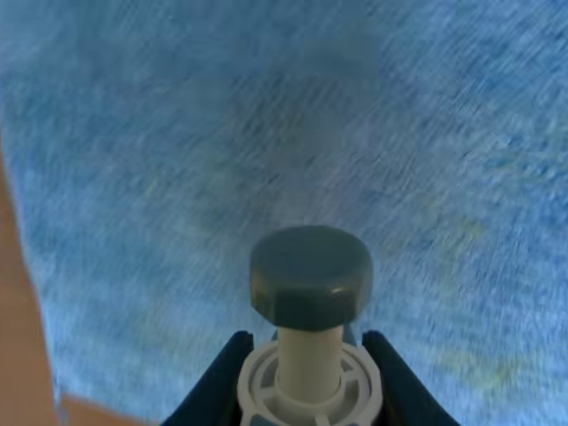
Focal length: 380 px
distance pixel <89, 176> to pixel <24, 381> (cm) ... 16.5
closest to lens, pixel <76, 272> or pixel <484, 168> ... pixel <484, 168>
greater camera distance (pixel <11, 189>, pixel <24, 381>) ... pixel <24, 381>
